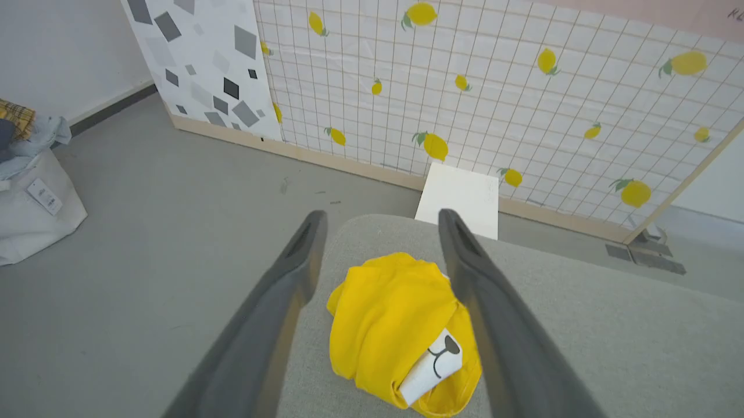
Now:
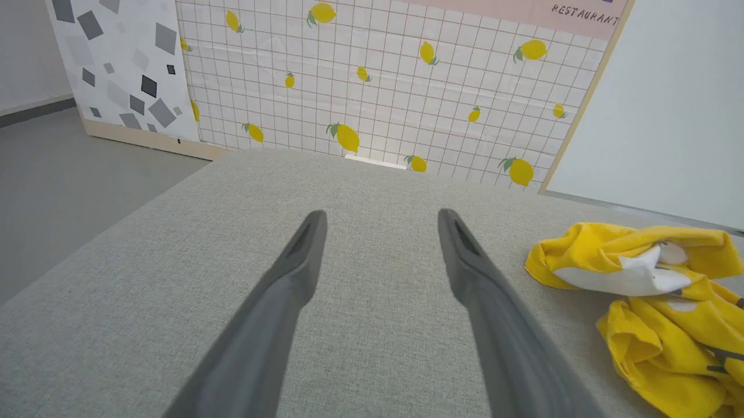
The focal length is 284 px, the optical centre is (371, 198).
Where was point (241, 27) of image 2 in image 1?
[325, 30]
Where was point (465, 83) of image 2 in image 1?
[589, 97]
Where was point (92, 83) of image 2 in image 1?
[175, 83]
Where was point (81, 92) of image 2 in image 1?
[166, 90]
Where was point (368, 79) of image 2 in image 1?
[468, 88]
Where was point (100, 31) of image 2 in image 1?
[178, 33]
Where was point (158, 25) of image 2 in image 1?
[237, 28]
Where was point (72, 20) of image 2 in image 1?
[149, 21]
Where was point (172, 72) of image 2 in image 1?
[253, 76]
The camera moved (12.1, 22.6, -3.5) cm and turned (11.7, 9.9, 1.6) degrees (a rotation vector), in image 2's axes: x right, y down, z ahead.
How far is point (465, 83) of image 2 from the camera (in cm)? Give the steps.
Same point in image 1: (589, 97)
Lens distortion: small
Corrected for the turn = (589, 97) rotated by (-11.7, -9.9, -1.6) degrees = (510, 161)
Disparity in y = 161 - 83 = 78 px
Pixels from centre = 161 - 198 = -37 px
Depth = (focal length * move down - pixels from centre * move ahead) / disparity = (284 * 22.6 - (-37) * (-3.5)) / 78 = (6418.4 - 129.5) / 78 = 6288.9 / 78 = 80.6 cm
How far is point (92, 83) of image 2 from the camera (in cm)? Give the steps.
Same point in image 1: (175, 83)
Lens distortion: too large to triangulate
Depth: about 101.9 cm
